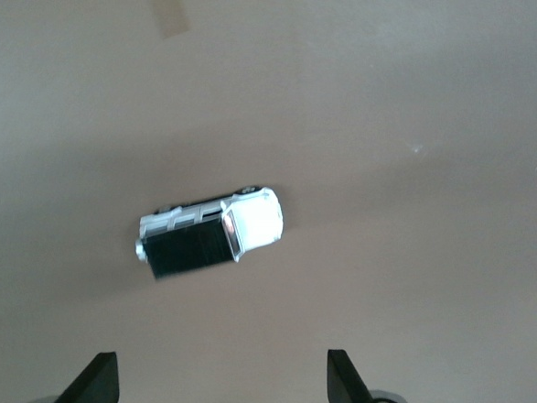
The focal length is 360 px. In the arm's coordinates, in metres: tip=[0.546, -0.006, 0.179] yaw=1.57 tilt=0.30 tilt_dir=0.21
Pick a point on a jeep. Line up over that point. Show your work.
Jeep: pixel (213, 234)
Spot straight below the gripper: (222, 234)
Error right in the picture: about -0.008 m
Error up in the picture: about 0.001 m
Picture right, in the arm's axes = (cos(yaw), sin(yaw)) = (cos(1.57), sin(1.57)) = (0.001, 1.000)
Picture up, in the arm's axes = (-sin(yaw), cos(yaw)) = (-1.000, 0.001)
Move = error right * picture right + error up * picture up = -0.008 * (0.001, 1.000) + 0.001 * (-1.000, 0.001) = (-0.001, -0.008) m
New position = tip + move = (0.546, -0.006) + (-0.001, -0.008) = (0.545, -0.014) m
Length of the move = sqrt((-0.001)^2 + (-0.008)^2) = 0.008 m
Lined up to begin with (within 0.02 m)? 0.008 < 0.02, so yes
